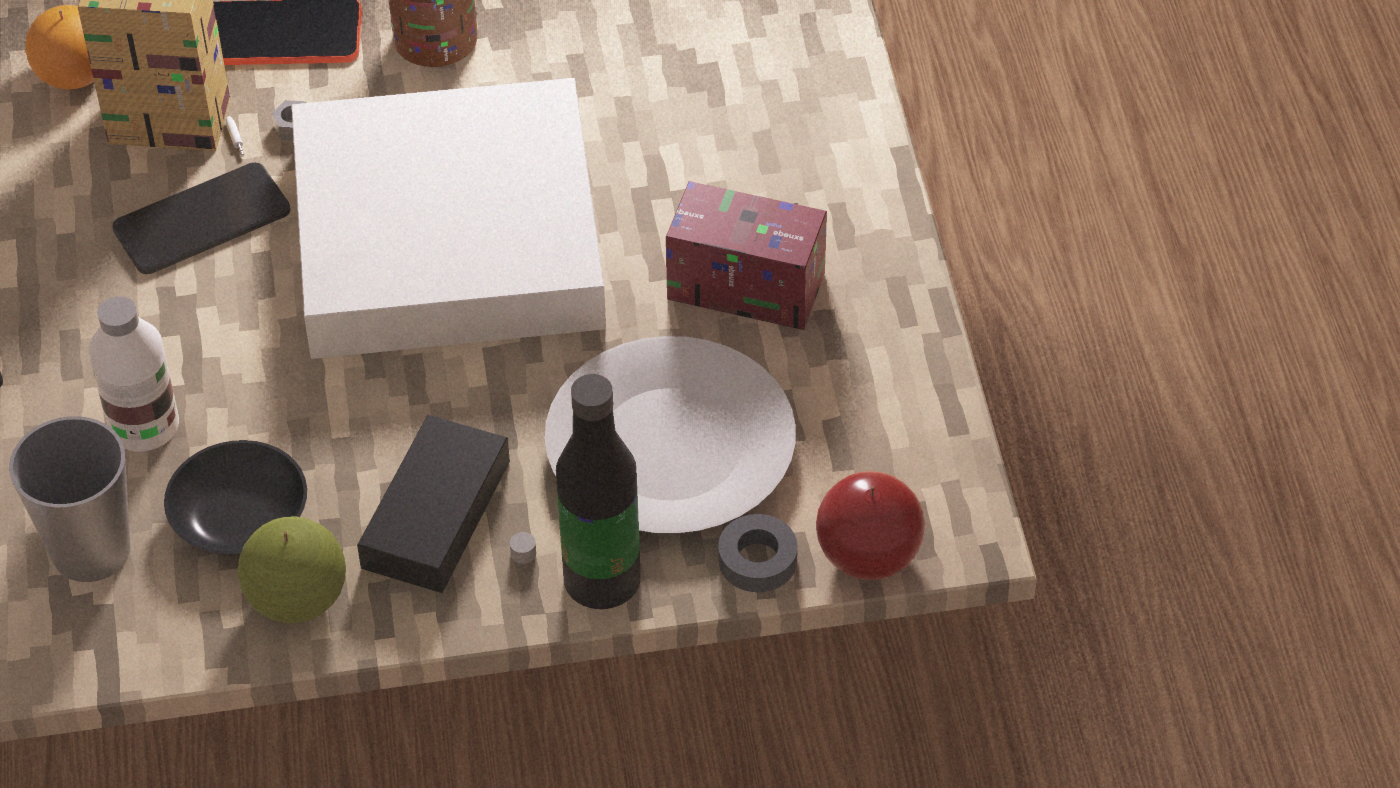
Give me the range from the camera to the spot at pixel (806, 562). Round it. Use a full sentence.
From where the picture was taken, the spot at pixel (806, 562) is about 2.4 m away.
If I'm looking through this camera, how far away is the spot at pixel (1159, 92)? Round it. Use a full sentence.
In camera coordinates, the spot at pixel (1159, 92) has a depth of 3.6 m.
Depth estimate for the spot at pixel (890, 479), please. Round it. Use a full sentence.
The camera is separated from the spot at pixel (890, 479) by 2.4 m.
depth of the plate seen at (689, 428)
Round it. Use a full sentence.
The plate seen at (689, 428) lies at roughly 2.5 m from the camera.
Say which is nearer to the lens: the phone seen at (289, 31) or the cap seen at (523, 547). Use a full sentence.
Looking at the phone seen at (289, 31) and the cap seen at (523, 547), the camera sits closer to the cap.
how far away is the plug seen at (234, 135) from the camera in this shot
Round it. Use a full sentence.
Measured from the camera, the plug seen at (234, 135) is 2.7 m away.
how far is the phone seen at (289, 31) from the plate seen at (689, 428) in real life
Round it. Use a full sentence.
The distance from the plate seen at (689, 428) to the phone seen at (289, 31) is 0.6 m.
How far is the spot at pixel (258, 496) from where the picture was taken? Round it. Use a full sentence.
From where the picture was taken, the spot at pixel (258, 496) is about 2.5 m away.
